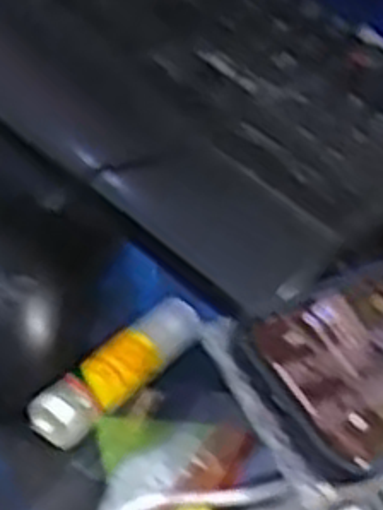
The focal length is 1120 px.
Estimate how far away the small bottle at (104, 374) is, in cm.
46.2
